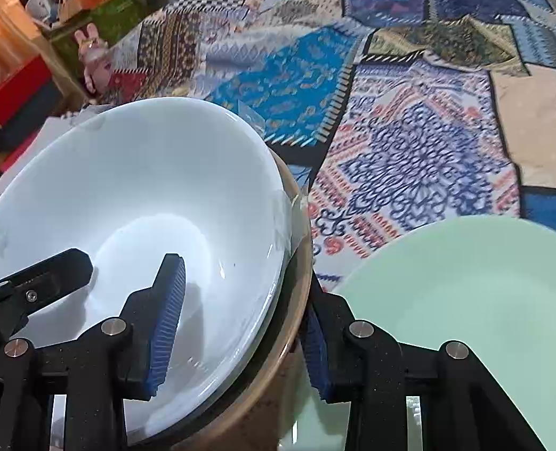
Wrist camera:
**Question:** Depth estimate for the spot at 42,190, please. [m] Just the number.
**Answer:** 0.135

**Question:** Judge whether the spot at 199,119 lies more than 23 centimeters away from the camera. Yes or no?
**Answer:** No

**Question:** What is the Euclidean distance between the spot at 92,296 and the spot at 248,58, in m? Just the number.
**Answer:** 0.505

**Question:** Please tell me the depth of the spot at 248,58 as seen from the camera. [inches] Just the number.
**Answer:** 20.6

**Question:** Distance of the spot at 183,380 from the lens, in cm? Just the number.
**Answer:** 10.7

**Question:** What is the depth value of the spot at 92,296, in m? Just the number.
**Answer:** 0.141

